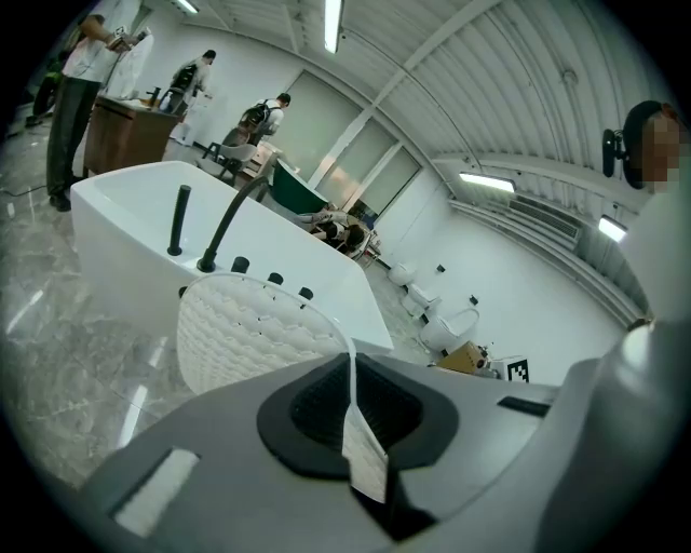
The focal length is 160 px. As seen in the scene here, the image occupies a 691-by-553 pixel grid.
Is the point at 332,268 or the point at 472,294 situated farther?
the point at 472,294

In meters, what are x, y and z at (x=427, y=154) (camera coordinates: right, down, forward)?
(1.733, -2.635, 2.917)

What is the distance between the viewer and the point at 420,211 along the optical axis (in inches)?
149.11

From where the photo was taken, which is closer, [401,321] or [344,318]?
[344,318]

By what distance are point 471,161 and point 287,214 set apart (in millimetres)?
3201

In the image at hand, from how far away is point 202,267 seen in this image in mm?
362

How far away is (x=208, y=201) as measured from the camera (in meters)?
0.581

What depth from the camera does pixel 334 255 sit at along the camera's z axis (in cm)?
107.6

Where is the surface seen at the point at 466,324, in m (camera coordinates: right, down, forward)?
(1.987, 0.837, 2.324)

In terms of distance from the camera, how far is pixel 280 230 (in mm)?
843

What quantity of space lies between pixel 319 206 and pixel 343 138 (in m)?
1.633

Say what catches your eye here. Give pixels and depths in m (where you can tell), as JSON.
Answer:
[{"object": "tub", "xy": [296, 191], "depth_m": 2.696}, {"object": "quilted sheet", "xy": [247, 336]}]

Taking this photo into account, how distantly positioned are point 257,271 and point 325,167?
11.317ft

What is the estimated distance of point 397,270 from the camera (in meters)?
3.776

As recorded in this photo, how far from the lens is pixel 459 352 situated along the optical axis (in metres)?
1.746

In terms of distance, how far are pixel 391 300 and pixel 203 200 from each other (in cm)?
288.3

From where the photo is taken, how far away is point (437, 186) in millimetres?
3492

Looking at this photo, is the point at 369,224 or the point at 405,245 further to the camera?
the point at 405,245
